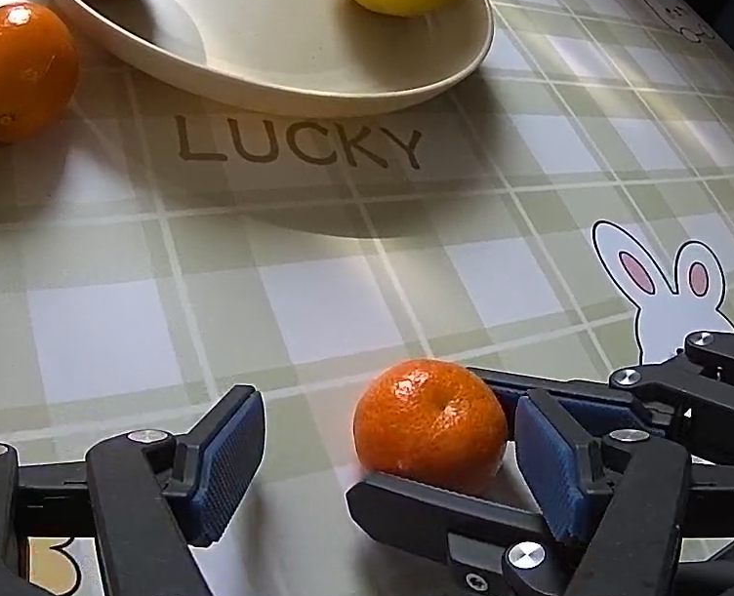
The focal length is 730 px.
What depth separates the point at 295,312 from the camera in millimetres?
201

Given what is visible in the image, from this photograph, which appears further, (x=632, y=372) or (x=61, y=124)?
(x=61, y=124)

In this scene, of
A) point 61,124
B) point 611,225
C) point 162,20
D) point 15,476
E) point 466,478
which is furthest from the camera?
point 611,225

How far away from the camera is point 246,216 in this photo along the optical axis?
0.698ft

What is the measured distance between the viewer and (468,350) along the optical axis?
21.6 cm

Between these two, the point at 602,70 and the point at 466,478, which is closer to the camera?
the point at 466,478

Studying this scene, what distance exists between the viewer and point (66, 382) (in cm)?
16.3

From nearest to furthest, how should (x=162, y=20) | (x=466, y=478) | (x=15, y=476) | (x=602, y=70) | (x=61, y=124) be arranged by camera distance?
(x=15, y=476) → (x=466, y=478) → (x=61, y=124) → (x=162, y=20) → (x=602, y=70)

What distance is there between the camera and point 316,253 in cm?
21.5

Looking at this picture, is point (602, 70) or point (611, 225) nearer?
point (611, 225)

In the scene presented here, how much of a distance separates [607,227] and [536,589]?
186 millimetres

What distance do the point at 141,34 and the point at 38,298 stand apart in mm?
109

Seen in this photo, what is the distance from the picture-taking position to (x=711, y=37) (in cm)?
46.2

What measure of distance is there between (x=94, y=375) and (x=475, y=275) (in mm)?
124

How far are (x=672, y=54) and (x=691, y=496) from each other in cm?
38.9

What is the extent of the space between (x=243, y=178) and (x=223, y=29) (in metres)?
0.07

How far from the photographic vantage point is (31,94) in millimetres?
178

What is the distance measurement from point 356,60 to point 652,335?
0.498 feet

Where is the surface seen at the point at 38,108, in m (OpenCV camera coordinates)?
(-0.091, -0.050, 0.182)

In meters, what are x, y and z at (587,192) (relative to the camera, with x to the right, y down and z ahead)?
(0.089, -0.042, 0.285)

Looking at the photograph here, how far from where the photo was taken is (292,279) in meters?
0.21

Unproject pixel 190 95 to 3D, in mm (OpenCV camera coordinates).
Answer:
(-59, -67, 231)

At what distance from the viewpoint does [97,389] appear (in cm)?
16.6
